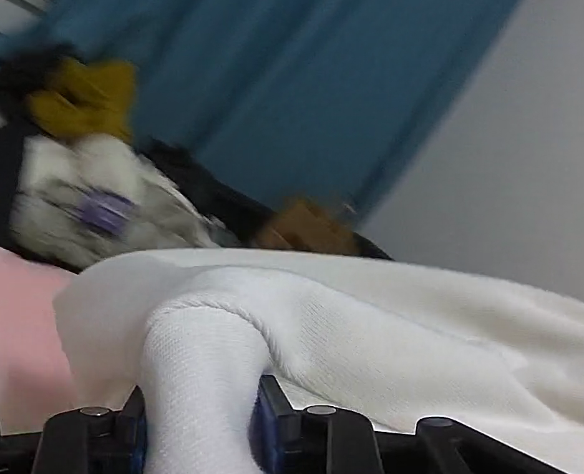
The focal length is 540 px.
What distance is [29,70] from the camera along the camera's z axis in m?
1.117

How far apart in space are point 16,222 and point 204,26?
88.0 centimetres

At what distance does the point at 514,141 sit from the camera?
1.777 meters

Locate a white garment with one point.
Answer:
[347,327]

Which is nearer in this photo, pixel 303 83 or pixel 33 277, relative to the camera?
pixel 33 277

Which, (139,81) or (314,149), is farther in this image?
(314,149)

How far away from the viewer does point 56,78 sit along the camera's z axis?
1.138 meters

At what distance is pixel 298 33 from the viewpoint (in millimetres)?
1649

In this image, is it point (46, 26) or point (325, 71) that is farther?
point (325, 71)

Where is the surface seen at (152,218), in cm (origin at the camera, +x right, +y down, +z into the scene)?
(-30.8, -4.2, 115.6)

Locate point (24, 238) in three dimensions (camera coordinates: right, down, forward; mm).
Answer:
(-533, -1, 979)

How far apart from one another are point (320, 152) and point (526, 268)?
0.830 meters

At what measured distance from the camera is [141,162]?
1.323 m

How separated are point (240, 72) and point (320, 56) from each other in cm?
28.8

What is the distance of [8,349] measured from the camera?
0.414 metres

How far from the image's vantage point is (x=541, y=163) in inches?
65.66

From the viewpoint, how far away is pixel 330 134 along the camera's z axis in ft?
6.261

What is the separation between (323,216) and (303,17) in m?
0.652
